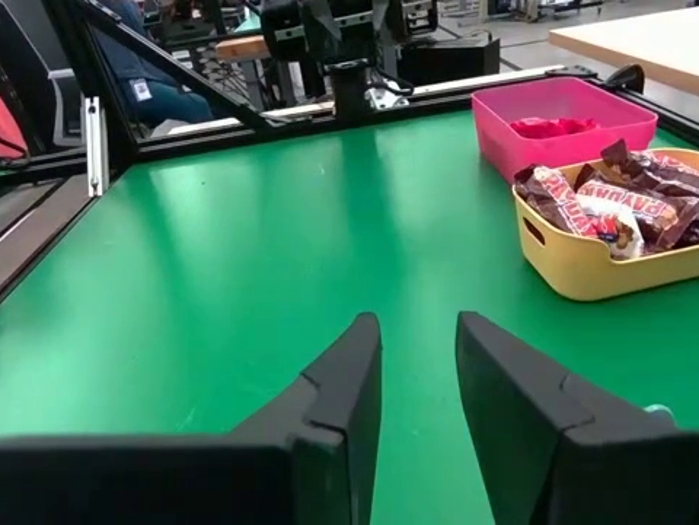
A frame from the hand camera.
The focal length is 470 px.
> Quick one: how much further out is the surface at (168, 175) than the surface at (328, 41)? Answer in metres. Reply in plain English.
The depth of the surface at (168, 175) exceeds that of the surface at (328, 41) by 0.194m.
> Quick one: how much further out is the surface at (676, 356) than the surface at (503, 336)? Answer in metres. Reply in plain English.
The depth of the surface at (676, 356) exceeds that of the surface at (503, 336) by 0.178m.
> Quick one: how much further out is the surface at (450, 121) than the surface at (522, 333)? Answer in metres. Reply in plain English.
The depth of the surface at (450, 121) exceeds that of the surface at (522, 333) by 0.379m.
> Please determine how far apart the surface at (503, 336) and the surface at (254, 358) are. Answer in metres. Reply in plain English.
As the crow flies, the surface at (503, 336) to the surface at (254, 358) is 0.262m.
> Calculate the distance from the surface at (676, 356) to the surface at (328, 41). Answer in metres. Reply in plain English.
The segment joining the surface at (676, 356) and the surface at (328, 41) has a length of 0.413m.
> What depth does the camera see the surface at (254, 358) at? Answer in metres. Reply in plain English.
The surface at (254, 358) sits 0.327m from the camera.
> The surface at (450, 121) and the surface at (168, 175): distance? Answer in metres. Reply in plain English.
Measured point to point, the surface at (450, 121) and the surface at (168, 175) are 0.411m apart.
